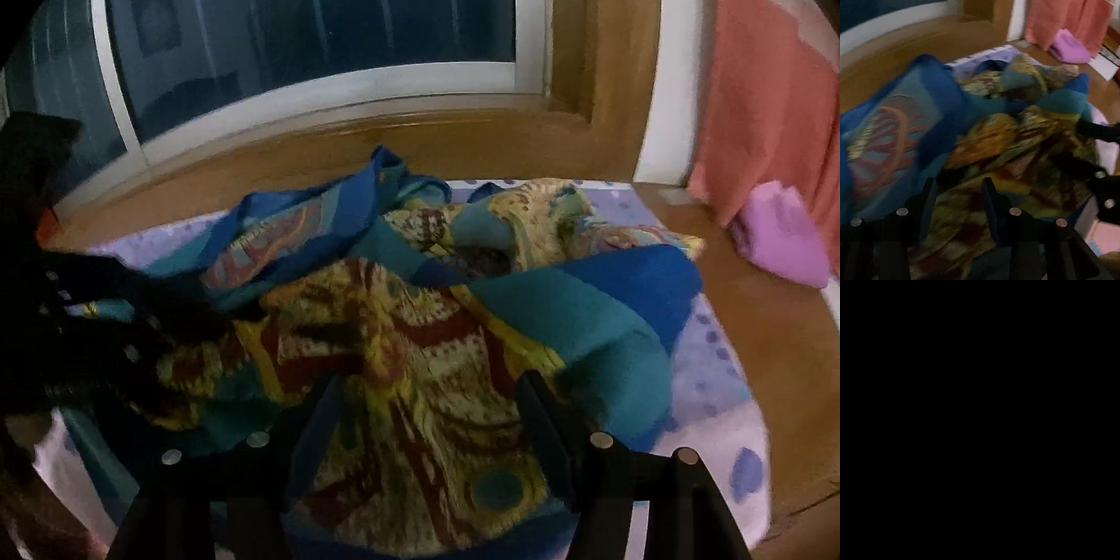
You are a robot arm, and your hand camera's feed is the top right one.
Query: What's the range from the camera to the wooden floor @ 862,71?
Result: Around 7.0 in.
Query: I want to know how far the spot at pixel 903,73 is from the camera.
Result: Around 9.3 in.
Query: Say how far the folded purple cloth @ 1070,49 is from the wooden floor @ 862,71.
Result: Around 23.1 in.
